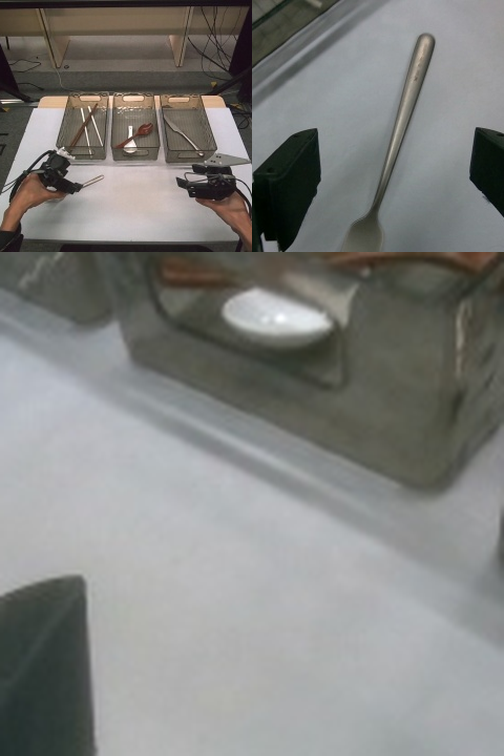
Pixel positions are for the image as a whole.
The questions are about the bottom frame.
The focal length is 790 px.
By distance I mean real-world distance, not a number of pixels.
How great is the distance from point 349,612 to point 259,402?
9.0 cm

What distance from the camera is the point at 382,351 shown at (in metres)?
0.230

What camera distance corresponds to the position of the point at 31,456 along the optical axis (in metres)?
0.304

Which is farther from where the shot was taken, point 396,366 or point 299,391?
point 299,391

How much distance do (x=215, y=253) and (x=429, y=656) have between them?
13.8 cm

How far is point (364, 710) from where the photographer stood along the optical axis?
21.5 cm

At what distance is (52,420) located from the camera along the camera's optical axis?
316mm

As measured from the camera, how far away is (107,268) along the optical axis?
0.296 metres

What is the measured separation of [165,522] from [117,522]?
0.67 inches

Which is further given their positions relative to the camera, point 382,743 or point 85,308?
point 85,308

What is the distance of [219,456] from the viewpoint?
29.0cm

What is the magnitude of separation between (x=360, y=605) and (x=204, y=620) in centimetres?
4.8

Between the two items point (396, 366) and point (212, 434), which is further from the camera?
point (212, 434)

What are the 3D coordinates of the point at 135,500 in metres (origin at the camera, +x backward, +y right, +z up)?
(-0.281, -0.041, 0.001)

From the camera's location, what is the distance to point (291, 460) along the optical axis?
0.930ft

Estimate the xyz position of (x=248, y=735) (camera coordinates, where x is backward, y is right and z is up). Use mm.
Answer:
(-215, -1, -65)

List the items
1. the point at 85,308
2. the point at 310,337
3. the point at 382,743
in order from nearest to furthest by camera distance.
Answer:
1. the point at 382,743
2. the point at 310,337
3. the point at 85,308

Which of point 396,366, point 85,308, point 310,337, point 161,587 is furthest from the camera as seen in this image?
point 85,308

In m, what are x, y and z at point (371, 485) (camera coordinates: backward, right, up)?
(-0.270, 0.041, 0.006)

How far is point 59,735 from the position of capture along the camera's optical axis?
0.086 m

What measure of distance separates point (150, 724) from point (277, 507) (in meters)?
0.087

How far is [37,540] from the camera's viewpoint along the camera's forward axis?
10.83 inches

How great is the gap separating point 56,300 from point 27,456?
8.6cm
